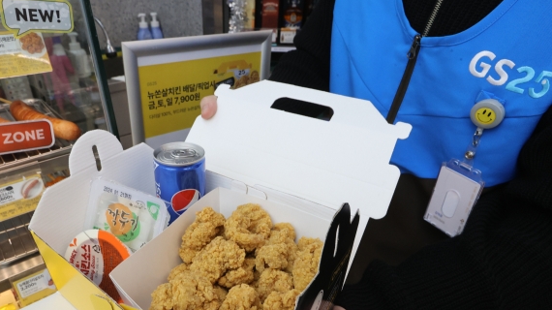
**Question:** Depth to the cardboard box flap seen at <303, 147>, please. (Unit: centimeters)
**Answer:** 49.1cm

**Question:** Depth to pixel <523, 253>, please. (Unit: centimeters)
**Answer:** 38.7cm

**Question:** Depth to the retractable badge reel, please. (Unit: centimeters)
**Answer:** 46.6cm

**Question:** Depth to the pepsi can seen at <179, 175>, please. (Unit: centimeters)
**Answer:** 45.2cm

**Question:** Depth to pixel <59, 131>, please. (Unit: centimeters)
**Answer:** 59.9cm

